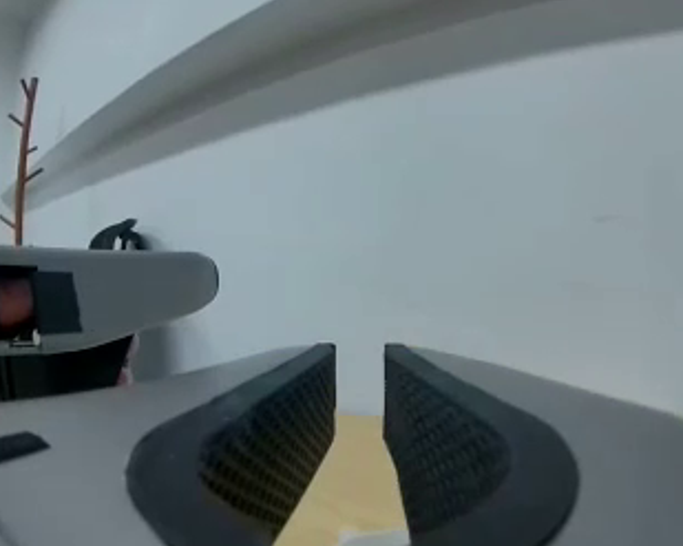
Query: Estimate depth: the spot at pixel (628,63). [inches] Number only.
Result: 13.2
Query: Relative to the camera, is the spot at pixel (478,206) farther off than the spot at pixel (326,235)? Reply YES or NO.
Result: NO
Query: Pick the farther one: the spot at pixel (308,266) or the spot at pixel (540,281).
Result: spot at pixel (308,266)
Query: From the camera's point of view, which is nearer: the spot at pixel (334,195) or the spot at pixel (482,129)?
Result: spot at pixel (482,129)
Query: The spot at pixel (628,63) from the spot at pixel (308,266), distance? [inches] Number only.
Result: 26.2
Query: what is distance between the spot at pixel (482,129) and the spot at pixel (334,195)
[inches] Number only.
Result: 11.5
